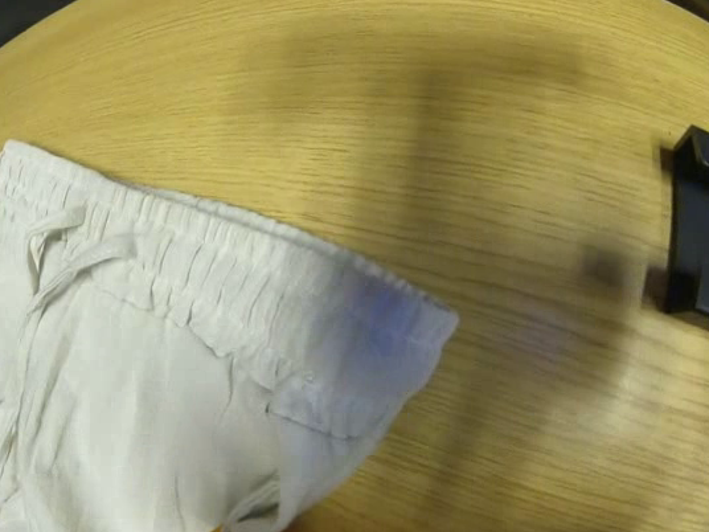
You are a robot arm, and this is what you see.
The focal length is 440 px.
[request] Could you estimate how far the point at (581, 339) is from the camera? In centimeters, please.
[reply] 10.4 centimeters
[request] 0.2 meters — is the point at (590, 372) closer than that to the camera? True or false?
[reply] true
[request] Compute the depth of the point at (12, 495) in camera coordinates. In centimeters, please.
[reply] 15.7 centimeters
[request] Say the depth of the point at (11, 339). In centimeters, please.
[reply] 17.7 centimeters
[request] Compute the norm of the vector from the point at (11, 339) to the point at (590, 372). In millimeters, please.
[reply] 269 millimeters
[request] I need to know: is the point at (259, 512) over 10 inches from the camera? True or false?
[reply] false
